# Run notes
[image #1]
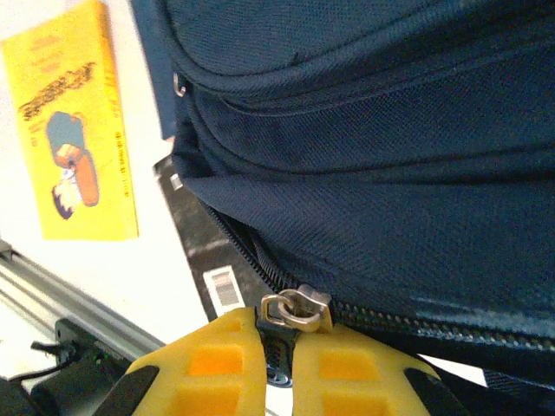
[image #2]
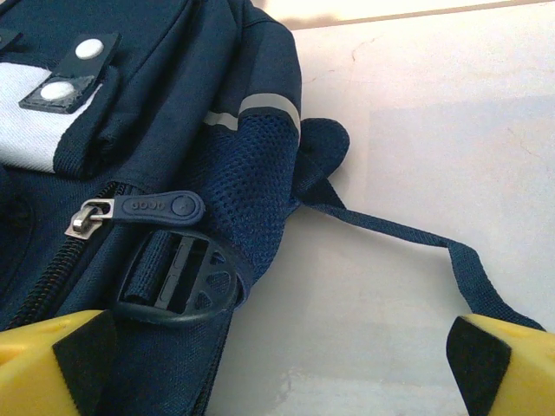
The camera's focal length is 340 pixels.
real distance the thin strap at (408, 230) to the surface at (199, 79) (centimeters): 13
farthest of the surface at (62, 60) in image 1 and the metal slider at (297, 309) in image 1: surface at (62, 60) in image 1
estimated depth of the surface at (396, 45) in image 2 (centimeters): 33
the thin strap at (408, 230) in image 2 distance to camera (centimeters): 18
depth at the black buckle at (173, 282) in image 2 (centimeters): 11
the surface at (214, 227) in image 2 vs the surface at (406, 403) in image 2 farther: surface at (406, 403) in image 2
